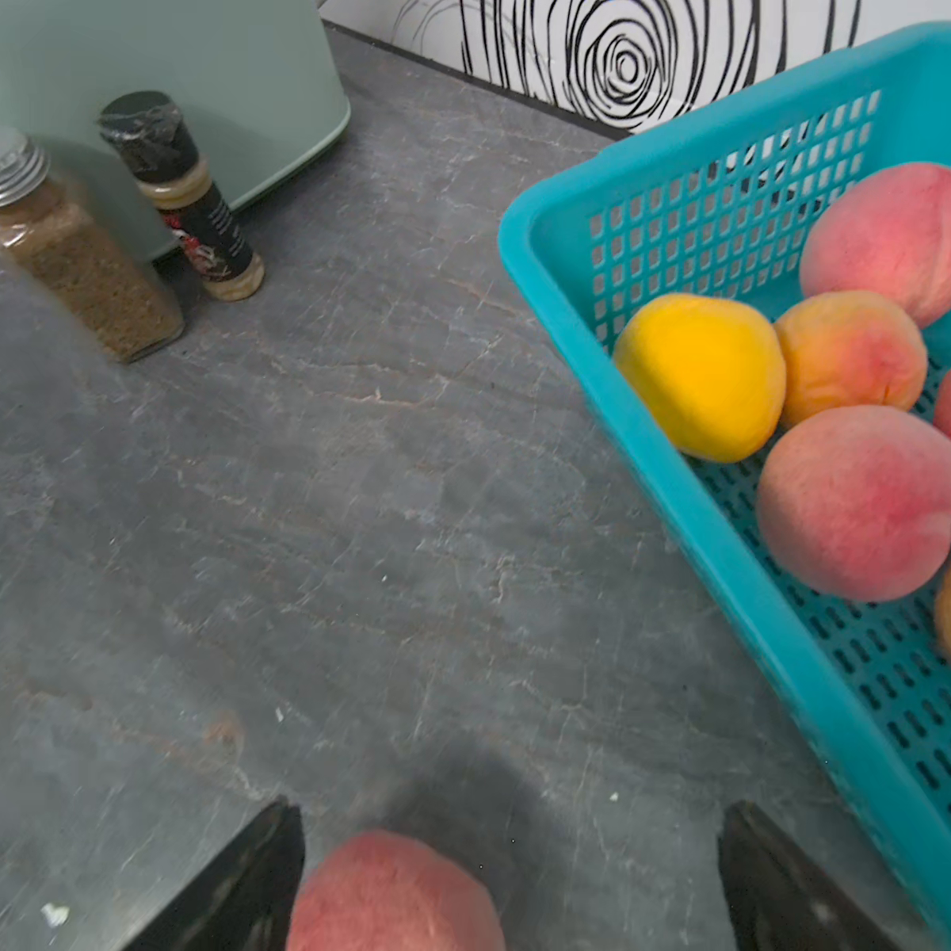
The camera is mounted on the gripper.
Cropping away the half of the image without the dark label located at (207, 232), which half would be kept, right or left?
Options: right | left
left
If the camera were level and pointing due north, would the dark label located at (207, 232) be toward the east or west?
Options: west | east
west
